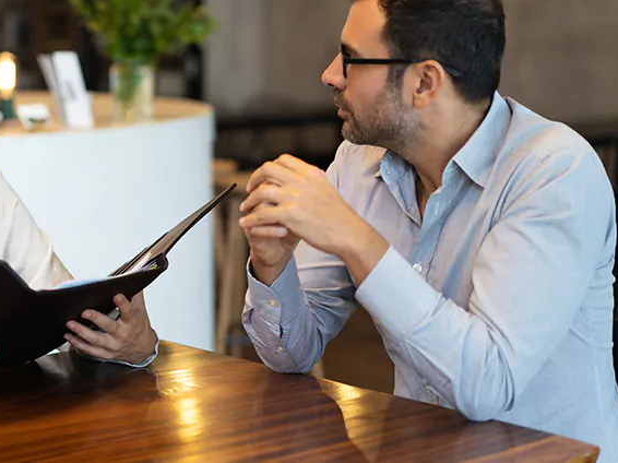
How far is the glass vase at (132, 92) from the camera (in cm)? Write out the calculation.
Endpoints: (131, 65), (131, 121)
Real span ≈ 20.7 cm
Span in pixels = 121 − 65 = 56 px
Focal length ≈ 1130 px
Distance from the camera = focal length × real span / span in pixels = 1130 × 20.7 / 56 = 417.7 cm
